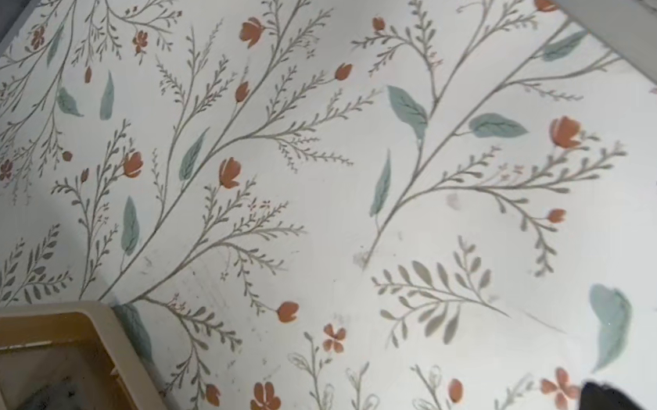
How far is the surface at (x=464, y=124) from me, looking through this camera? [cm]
22.5 centimeters
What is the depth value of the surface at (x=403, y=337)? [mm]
233 millimeters
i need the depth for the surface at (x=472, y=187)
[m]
0.222 meters
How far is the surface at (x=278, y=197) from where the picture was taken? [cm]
26.9 centimeters
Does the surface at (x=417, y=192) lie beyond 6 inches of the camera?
Yes
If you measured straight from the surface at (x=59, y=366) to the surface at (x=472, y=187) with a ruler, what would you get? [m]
0.212 meters
